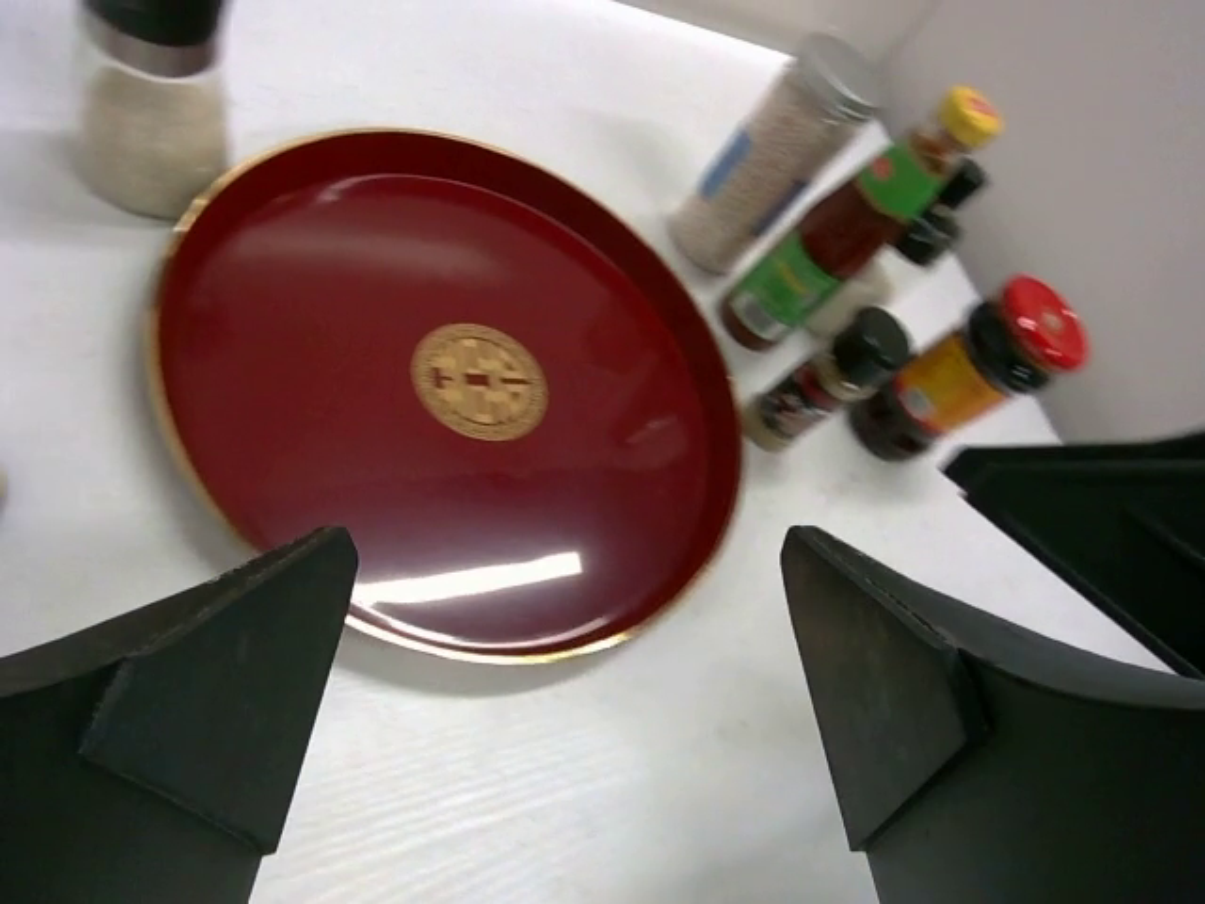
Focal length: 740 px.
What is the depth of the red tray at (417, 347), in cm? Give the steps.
True size ~ 29.3 cm
Edges: (204, 198), (686, 583)
Size in pixels = sqrt((686 - 204)**2 + (583 - 198)**2) = 617 px
Depth = focal length * true size / size in pixels = 740 * 29.3 / 617 = 35.1 cm
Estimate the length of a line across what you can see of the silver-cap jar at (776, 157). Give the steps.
True size ~ 5.5 cm
Edges: (738, 129), (809, 182)
Size in pixels = sqrt((809 - 738)**2 + (182 - 129)**2) = 89 px
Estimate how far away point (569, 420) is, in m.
0.40
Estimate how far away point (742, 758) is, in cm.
35.9
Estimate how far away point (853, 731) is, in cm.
11.1
